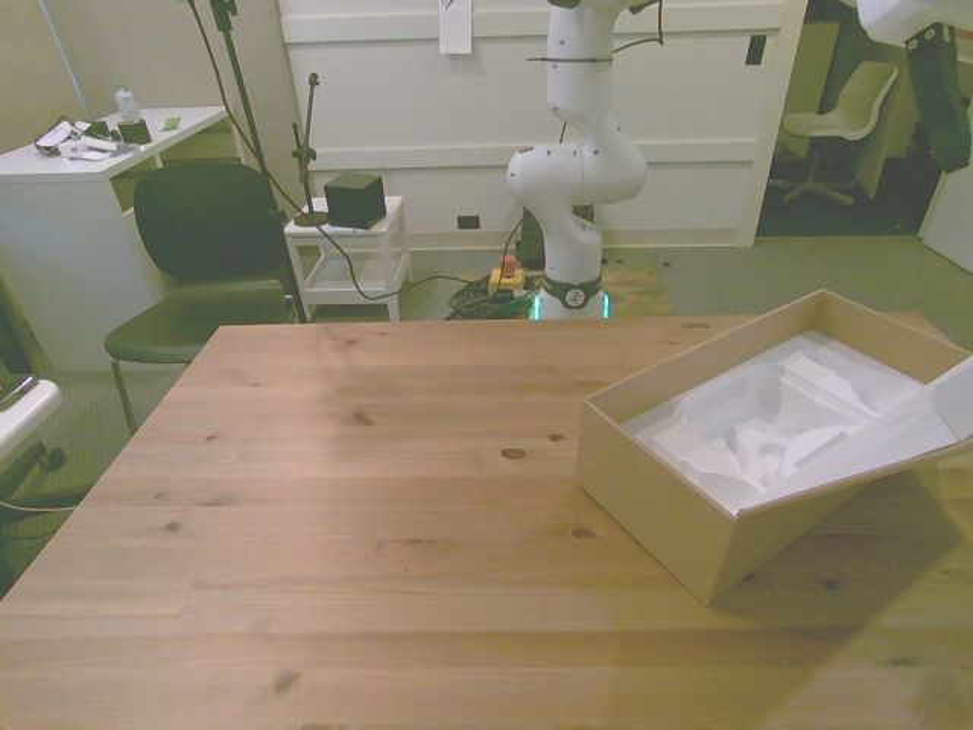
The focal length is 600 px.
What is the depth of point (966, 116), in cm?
42.4
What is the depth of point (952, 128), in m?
0.425
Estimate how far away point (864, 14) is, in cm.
43.6
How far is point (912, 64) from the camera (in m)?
0.441
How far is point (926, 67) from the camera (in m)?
0.433
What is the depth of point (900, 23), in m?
0.420
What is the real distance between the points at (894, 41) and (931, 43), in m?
0.024
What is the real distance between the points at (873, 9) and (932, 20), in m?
0.039
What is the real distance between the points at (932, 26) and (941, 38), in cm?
1.1
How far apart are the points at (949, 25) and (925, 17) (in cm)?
2.6
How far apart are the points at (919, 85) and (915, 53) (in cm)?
2.2
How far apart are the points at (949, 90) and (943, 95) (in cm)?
0.4
